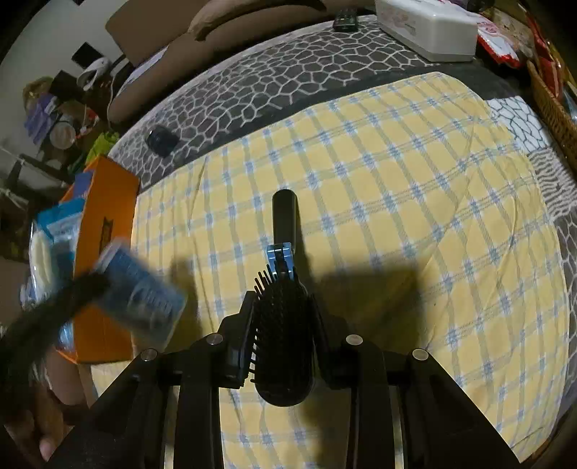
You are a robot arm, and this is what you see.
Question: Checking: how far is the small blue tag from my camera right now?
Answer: Roughly 0.134 m

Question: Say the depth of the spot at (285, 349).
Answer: Roughly 0.092 m

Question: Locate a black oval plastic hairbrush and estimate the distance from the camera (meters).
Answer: (283, 324), 0.101 m

